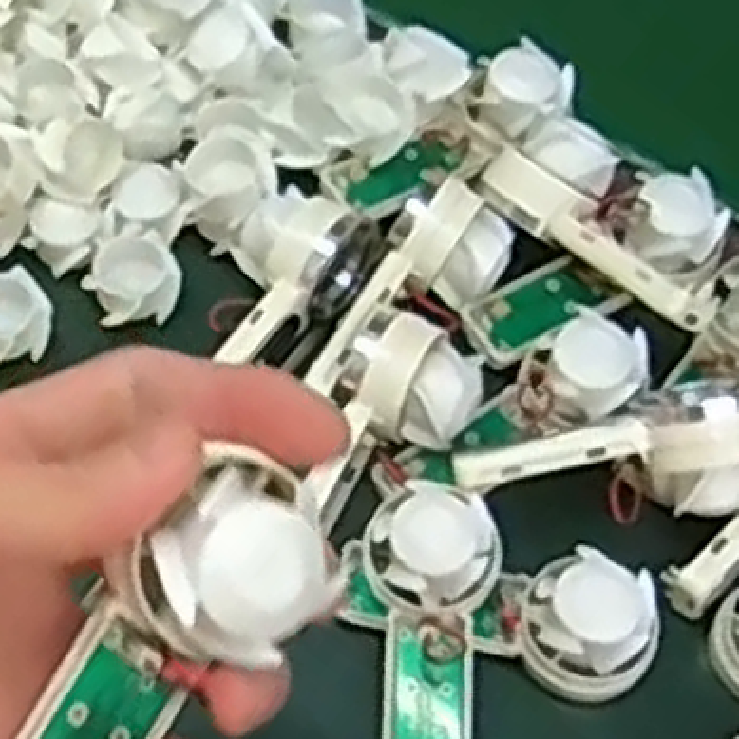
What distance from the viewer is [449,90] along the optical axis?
0.496 metres

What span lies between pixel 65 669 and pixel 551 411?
0.219m

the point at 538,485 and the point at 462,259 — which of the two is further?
the point at 462,259

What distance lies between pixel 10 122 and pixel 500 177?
0.540 feet

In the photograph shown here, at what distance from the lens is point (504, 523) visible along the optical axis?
0.415 meters

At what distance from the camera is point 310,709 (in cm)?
41.4

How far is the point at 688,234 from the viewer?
18.40 inches

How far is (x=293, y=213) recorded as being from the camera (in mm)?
457

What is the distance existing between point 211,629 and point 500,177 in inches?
10.66

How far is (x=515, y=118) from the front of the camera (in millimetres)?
497

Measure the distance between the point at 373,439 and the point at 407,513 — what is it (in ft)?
0.129

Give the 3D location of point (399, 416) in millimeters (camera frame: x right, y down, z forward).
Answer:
(9, 14, 433)

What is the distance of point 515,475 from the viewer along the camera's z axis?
1.378ft

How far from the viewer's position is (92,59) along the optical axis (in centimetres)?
47.9

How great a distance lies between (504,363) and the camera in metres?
0.461

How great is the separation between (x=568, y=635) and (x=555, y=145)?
0.523ft

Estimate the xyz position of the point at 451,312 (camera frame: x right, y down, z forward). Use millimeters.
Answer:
(26, -18, 474)

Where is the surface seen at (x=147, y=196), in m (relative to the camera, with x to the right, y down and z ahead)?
(-0.076, -0.059, 0.482)

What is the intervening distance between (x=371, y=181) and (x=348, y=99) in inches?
1.16

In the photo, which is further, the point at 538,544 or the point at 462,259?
the point at 462,259
